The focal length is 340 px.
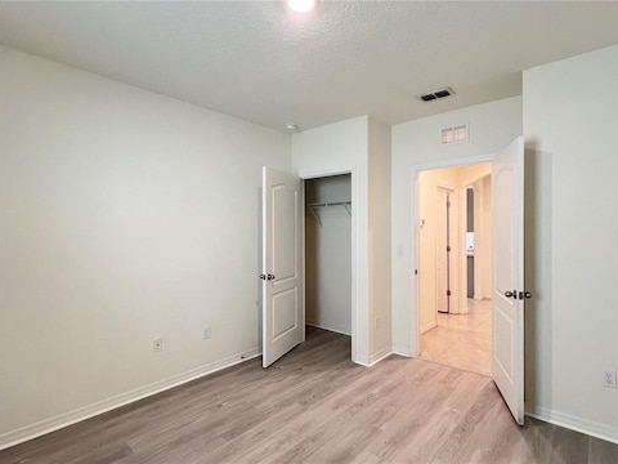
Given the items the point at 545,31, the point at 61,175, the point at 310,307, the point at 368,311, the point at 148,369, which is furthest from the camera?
the point at 310,307

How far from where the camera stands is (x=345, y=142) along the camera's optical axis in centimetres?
375

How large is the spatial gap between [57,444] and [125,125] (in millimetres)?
2368

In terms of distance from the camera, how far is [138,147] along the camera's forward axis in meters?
2.99

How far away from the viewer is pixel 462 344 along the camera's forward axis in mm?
4100

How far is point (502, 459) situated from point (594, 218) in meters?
1.69

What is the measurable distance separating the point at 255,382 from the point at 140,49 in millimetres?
2838

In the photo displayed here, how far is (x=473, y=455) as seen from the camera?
82.7 inches

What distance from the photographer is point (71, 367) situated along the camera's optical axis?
103 inches

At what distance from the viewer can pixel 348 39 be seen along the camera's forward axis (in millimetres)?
2158

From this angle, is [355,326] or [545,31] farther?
[355,326]

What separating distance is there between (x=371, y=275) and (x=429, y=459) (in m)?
1.79

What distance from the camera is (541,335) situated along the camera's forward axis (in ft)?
8.16

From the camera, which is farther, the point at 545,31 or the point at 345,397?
the point at 345,397

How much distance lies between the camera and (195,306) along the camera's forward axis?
3350 millimetres

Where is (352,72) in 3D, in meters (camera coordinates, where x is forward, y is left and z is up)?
(2.62, -0.34, 1.23)

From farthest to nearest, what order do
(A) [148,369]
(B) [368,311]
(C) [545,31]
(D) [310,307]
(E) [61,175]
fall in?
(D) [310,307]
(B) [368,311]
(A) [148,369]
(E) [61,175]
(C) [545,31]

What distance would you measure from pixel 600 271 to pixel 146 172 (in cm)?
357

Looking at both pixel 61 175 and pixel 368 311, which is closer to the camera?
pixel 61 175

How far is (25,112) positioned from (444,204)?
16.6 feet

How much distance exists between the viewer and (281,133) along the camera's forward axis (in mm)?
4184

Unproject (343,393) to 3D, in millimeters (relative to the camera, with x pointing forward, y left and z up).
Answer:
(2958, -302, -1403)

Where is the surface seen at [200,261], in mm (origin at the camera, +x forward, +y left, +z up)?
(3403, 1059, -283)
